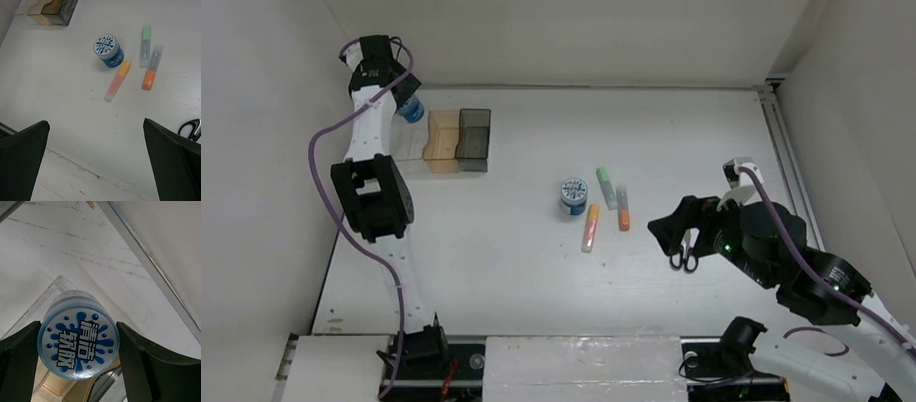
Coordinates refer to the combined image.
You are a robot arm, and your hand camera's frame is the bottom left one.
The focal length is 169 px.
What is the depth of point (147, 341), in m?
0.099
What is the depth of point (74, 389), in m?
0.290
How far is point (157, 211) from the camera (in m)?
0.254
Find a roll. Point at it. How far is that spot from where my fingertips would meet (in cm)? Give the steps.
Where the fingertips would meet: at (79, 325), depth ≈ 14.9 cm
Roll: at (78, 345), depth ≈ 12.5 cm
Forward = object depth − fingertip depth = 12.5 − 14.9 = -2.4 cm
Right of the fingertips ≈ 0.0 cm
Down from the fingertips ≈ 1.2 cm
Total distance = √(forward² + right² + down²) = √((-2.4)² + 0.0² + 1.2²) = 2.7 cm
